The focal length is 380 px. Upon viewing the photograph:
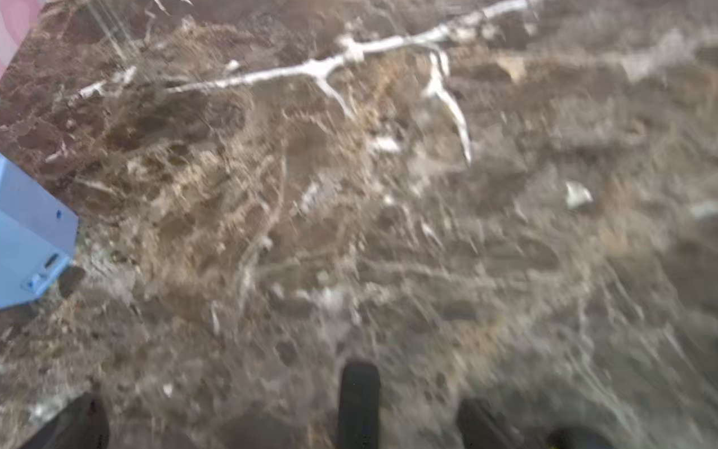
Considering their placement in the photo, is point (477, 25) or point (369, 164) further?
point (477, 25)

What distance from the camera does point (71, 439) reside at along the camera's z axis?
0.07 m

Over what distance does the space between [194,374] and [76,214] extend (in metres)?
0.12

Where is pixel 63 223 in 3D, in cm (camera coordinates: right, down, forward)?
(-15.7, 0.0, 17.4)

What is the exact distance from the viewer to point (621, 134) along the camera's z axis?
199mm

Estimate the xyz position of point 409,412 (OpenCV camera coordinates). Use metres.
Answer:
(0.016, 0.063, 0.148)

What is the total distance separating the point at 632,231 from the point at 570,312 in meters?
0.04

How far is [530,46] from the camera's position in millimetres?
228

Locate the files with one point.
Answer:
[358, 427]

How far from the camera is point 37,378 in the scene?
0.492 ft

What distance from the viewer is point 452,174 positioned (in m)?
0.19

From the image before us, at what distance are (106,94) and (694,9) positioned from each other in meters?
0.35

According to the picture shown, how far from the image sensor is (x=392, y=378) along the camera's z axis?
6.03 inches

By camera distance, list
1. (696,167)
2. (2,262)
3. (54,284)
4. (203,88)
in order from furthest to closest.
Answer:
(203,88)
(696,167)
(54,284)
(2,262)

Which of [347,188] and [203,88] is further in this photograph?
[203,88]

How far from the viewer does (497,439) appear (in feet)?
0.29

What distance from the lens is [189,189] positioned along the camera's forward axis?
7.62 inches

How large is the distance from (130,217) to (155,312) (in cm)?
5.7
